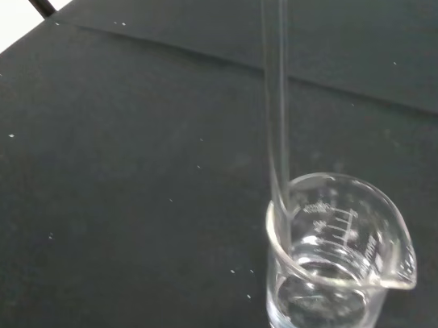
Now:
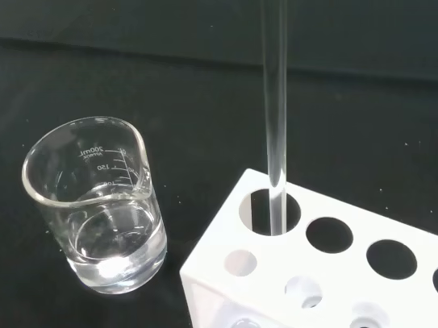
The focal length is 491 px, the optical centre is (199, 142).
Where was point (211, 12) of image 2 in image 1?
[393, 46]
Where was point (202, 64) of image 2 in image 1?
[387, 104]
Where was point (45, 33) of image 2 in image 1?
[213, 46]
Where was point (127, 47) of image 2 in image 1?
[302, 74]
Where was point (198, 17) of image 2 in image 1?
[377, 49]
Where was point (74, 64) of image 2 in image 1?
[246, 85]
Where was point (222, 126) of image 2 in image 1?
[418, 183]
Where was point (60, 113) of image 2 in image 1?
[237, 137]
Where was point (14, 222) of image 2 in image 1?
[199, 253]
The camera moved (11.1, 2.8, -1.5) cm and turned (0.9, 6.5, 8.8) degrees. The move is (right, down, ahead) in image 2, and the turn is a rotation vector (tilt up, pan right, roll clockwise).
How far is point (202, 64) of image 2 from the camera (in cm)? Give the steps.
In image 1: (387, 104)
Lens distortion: small
Corrected for the turn = (387, 104) rotated by (-0.9, -6.5, -8.8) degrees = (318, 90)
Parallax in x = 318 - 202 = 116 px
Pixels from centre = 318 - 199 = 119 px
Depth = (focal length * move right - pixels from centre * move ahead) / parallax = (491 * 11.1 - 119 * (-1.5)) / 116 = (5450.1 - (-178.5)) / 116 = 5628.6 / 116 = 48.5 cm
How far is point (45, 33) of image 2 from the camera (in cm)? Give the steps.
In image 1: (213, 46)
Lens distortion: small
Corrected for the turn = (213, 46) rotated by (-0.9, -6.5, -8.8) degrees = (143, 57)
Parallax in x = 143 - 45 = 98 px
Pixels from centre = 143 - 199 = -56 px
Depth = (focal length * move right - pixels from centre * move ahead) / parallax = (491 * 11.1 - (-56) * (-1.5)) / 98 = (5450.1 - 84) / 98 = 5366.1 / 98 = 54.8 cm
